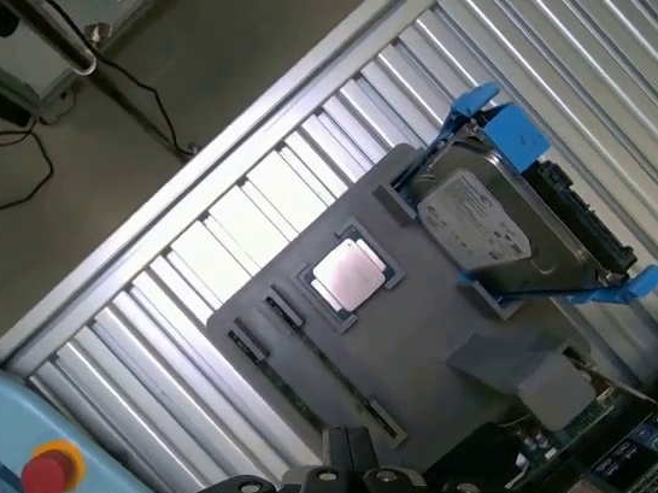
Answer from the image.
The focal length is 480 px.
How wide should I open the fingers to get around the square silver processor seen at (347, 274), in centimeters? 5.0
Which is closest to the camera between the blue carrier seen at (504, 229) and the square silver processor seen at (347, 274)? blue carrier
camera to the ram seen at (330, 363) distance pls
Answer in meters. 0.355
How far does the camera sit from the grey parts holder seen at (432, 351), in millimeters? 356
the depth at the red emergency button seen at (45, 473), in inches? 11.9
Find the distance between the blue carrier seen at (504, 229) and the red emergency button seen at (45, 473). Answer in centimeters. 31.6
